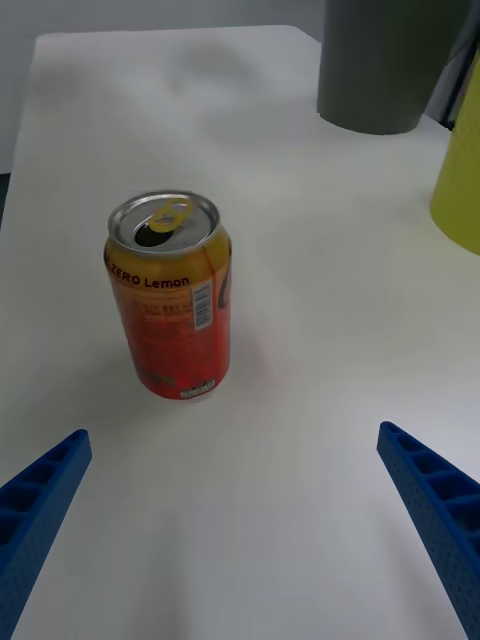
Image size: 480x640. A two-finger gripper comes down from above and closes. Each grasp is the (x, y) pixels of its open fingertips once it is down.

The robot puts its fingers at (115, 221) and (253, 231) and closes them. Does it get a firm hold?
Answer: No

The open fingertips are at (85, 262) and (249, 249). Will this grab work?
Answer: Yes

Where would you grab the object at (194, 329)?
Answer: [[88, 274], [248, 261]]

